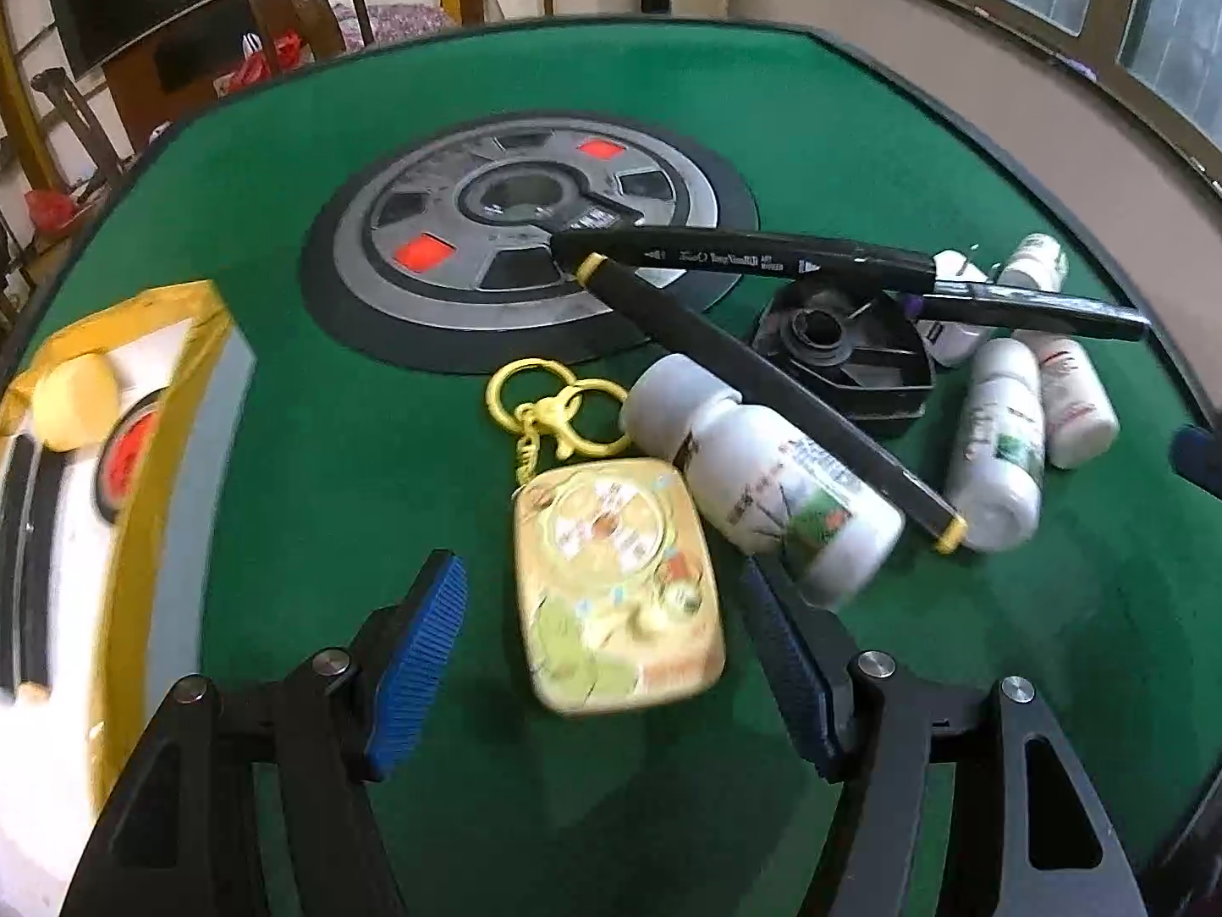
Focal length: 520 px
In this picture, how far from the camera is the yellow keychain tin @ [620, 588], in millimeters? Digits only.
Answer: 116
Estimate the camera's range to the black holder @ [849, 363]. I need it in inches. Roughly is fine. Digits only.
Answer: 6
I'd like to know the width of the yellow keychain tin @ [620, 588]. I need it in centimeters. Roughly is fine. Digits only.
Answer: 5
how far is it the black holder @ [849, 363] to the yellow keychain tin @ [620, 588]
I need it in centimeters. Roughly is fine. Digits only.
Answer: 11
